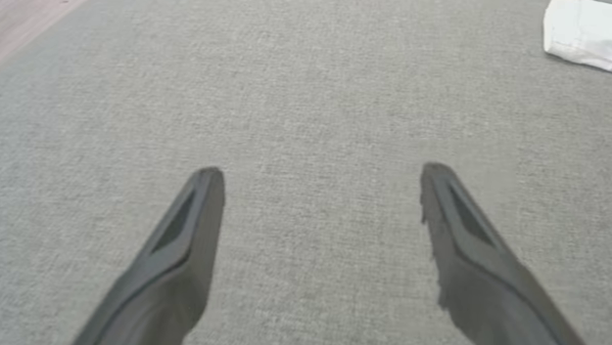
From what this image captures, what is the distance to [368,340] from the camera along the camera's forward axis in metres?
0.174

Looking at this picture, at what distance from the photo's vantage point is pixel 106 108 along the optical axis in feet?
0.873

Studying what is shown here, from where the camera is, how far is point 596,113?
0.254 meters

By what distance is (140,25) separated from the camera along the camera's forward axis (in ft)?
1.111

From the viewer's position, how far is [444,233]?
8.9 centimetres

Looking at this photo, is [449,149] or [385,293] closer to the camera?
[385,293]

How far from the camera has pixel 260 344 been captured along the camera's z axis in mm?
173

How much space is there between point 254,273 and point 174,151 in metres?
0.080

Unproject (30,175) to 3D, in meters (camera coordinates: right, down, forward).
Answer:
(-0.127, 0.001, 0.232)

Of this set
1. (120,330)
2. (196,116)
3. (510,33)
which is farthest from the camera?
(510,33)

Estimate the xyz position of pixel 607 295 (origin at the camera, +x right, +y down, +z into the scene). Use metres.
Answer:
(0.111, 0.045, 0.183)

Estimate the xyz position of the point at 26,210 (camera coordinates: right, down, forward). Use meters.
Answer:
(-0.119, 0.016, 0.216)

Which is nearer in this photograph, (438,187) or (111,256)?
(438,187)

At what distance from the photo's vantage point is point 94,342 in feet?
0.223

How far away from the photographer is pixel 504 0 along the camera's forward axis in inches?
14.64

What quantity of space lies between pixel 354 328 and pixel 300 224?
48mm

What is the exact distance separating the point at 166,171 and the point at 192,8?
0.172 meters

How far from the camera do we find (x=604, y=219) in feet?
0.674

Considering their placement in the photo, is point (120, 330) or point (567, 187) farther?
point (567, 187)

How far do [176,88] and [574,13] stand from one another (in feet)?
0.907

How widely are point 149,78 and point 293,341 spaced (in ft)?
0.586

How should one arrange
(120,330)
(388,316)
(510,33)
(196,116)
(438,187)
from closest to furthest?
1. (120,330)
2. (438,187)
3. (388,316)
4. (196,116)
5. (510,33)
